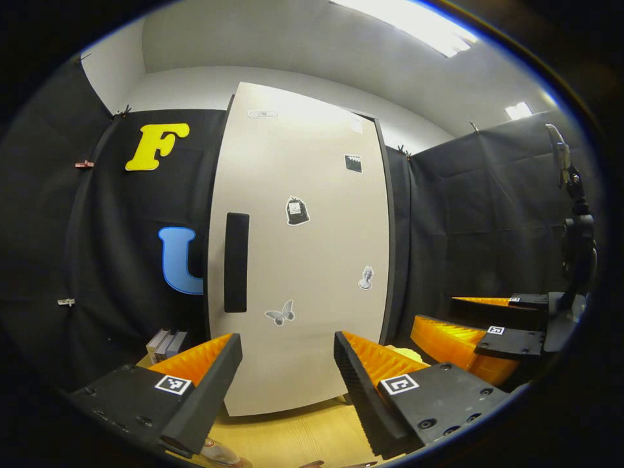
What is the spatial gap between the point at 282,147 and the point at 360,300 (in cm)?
41.7

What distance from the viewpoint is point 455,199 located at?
3.140 ft

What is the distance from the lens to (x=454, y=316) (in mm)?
846

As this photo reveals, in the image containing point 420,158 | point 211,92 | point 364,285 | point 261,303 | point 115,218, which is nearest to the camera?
point 261,303

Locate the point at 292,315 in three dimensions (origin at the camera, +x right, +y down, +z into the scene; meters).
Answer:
(-0.034, 0.183, 0.380)

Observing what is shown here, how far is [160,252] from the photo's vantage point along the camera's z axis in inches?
26.51

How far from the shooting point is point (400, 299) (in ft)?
3.702

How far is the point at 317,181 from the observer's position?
0.422m

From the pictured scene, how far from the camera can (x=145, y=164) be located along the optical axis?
673mm

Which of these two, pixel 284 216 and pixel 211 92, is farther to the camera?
pixel 211 92

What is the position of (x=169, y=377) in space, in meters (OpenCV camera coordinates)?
(-0.064, 0.078, 0.058)

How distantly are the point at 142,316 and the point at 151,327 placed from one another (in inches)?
2.76

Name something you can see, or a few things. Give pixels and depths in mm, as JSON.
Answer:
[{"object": "tall beige cabinet door", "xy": [301, 260], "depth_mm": 396}]

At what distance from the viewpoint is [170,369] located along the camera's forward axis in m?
0.068

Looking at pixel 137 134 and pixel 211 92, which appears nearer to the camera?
pixel 137 134

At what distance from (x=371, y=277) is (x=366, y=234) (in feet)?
0.361

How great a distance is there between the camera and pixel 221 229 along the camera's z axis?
0.345m

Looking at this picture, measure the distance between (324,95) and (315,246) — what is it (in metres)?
1.429
